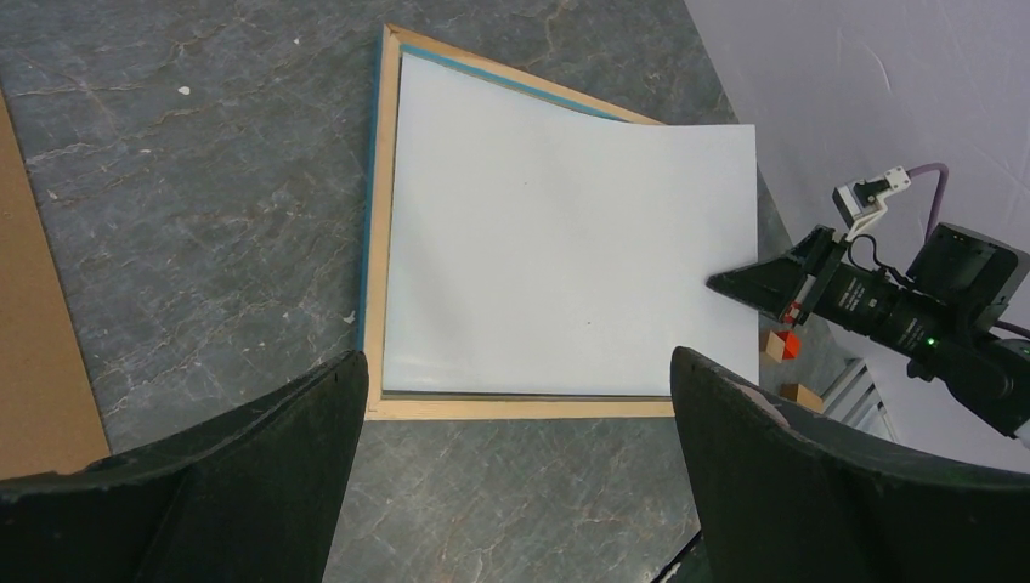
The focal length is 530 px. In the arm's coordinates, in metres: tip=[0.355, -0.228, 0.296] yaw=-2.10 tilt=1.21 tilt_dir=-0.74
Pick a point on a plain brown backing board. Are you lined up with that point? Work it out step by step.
Plain brown backing board: at (51, 430)
Where the gripper would land, going straight down: (332, 408)
Offset right in the image ≈ -0.157 m
Offset up in the image ≈ -0.017 m
Image right, in the arm's axes = (cos(yaw), sin(yaw)) = (cos(-2.10), sin(-2.10)) = (-0.505, -0.863)
Image up, in the arm's axes = (-sin(yaw), cos(yaw)) = (0.863, -0.505)
Move = offset right × image right + offset up × image up = -0.157 × (-0.505, -0.863) + (-0.017) × (0.863, -0.505) = (0.065, 0.144) m
New position = tip + move = (0.355, -0.228) + (0.065, 0.144) = (0.420, -0.084) m
Distance to move = √(0.065² + 0.144²) = 0.158 m
Lined up (within 0.02 m)? 0.158 ≥ 0.02, so no
